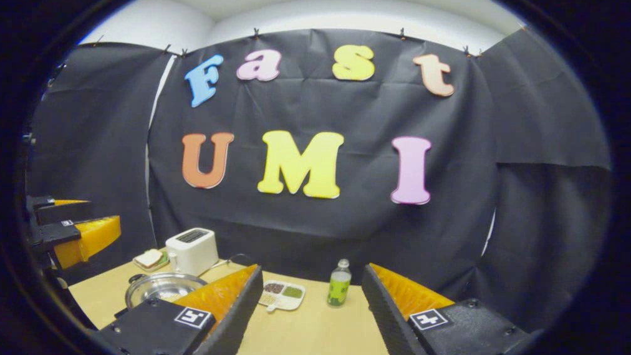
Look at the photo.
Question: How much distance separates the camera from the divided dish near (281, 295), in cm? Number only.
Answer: 54.4

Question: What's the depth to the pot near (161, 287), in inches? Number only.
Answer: 14.9

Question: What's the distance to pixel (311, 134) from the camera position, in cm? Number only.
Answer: 84.6

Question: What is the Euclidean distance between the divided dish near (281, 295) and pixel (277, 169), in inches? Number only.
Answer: 22.5

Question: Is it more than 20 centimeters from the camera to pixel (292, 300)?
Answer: yes

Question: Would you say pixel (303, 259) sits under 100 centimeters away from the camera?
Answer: yes

